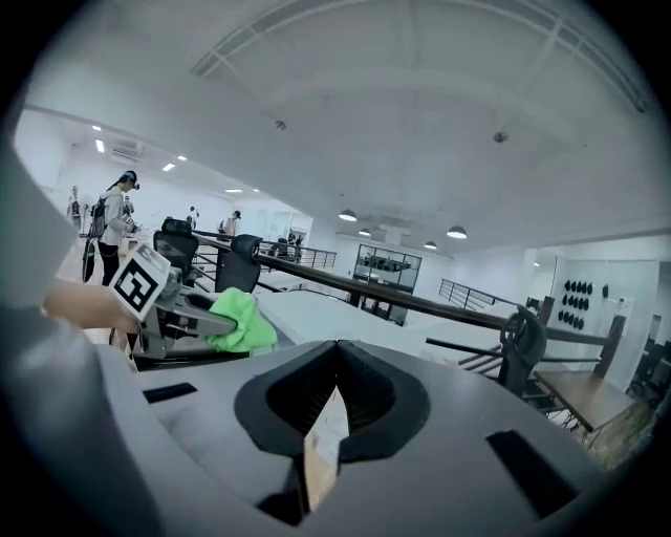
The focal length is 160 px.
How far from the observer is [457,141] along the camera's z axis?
6.906 feet

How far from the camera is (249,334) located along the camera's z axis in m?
0.241

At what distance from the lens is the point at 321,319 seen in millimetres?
412

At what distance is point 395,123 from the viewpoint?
2243 mm

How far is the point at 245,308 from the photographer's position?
0.246 meters

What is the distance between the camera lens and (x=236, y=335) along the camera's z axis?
214 mm

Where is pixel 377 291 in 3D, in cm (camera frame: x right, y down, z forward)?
(24.8, 16.3, 93.1)

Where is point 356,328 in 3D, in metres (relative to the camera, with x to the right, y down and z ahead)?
(0.053, 0.171, 0.398)

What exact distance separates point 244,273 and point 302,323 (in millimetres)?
812

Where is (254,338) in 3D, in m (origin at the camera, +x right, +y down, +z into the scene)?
(-0.146, 0.131, 0.247)

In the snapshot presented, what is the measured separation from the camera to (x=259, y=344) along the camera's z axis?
0.251 m

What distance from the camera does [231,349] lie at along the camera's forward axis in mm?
206

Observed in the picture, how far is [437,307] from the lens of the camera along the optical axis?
82.3cm

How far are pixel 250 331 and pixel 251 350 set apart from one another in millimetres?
38
